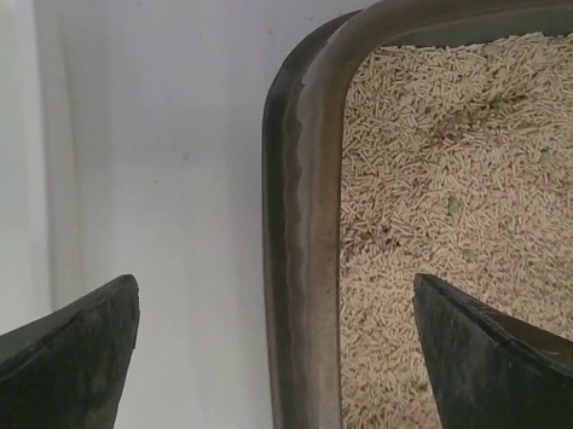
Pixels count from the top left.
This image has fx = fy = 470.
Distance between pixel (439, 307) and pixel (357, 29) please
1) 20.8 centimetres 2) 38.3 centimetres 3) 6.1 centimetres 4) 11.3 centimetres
4
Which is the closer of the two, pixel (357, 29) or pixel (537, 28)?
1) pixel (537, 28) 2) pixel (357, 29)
2
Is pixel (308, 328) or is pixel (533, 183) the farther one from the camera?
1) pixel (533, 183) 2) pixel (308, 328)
1
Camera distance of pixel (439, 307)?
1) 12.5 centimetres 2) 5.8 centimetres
1
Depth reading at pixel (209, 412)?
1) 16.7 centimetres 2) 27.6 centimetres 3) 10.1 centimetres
2
